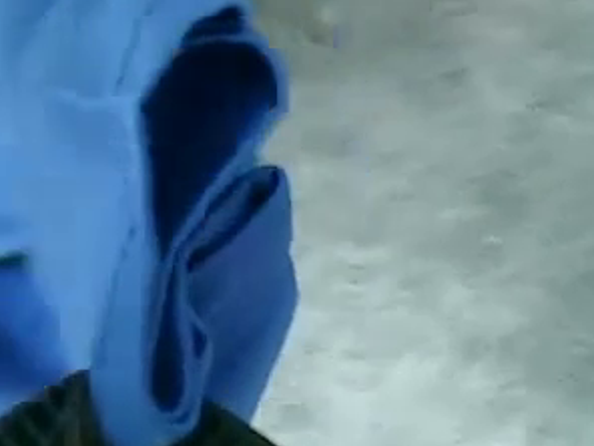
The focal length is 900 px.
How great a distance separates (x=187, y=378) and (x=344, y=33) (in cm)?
12.4

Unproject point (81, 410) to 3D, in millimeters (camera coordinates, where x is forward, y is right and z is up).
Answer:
(118, -29, -25)

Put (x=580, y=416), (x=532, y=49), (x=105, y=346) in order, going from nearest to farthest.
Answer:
(x=105, y=346), (x=532, y=49), (x=580, y=416)

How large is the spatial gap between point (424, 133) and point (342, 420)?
0.080 metres

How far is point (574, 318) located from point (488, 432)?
0.122 ft

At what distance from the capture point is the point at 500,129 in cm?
22.4

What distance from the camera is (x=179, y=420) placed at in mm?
117

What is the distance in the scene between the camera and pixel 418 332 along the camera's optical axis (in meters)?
0.239

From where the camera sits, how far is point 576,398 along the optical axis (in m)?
0.241

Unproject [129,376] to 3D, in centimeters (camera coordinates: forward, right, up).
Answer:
(11.7, -2.2, -2.0)

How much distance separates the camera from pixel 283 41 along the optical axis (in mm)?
222

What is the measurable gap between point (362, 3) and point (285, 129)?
0.035 meters

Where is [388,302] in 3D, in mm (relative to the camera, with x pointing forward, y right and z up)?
(237, 23, -20)

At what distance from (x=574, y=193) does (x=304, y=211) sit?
6.4 cm

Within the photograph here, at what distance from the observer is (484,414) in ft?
0.799

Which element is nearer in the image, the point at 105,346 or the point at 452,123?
the point at 105,346

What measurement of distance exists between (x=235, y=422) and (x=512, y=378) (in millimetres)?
137

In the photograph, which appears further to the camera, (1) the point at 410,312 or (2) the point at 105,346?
(1) the point at 410,312

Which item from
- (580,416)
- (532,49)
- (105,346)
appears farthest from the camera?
(580,416)

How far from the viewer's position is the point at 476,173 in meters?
0.227

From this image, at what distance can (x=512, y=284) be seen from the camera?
23.4cm

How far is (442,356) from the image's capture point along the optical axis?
0.240 meters
